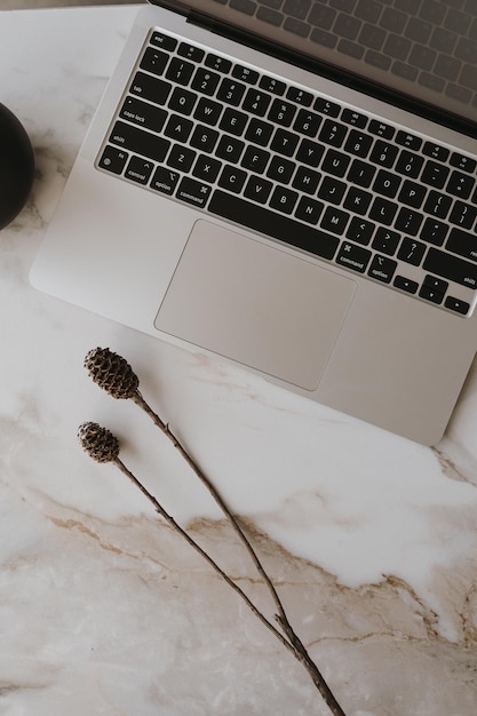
Relative to the camera, the thin brown stem at column 205, row 554 sits at a depth of 29 in.
The spot at column 292, row 535 lies at roughly 30 in from the camera.
Along the camera's viewing axis, the spacebar key at column 273, row 224 is 30 in out.
The camera sees the shift key at column 140, row 141 at a depth of 29 in.
The range from the camera to the dried flower stem at column 125, row 389 is 29 in.
Along the camera's viewing axis, the spot at column 60, row 138 is 31 in out.
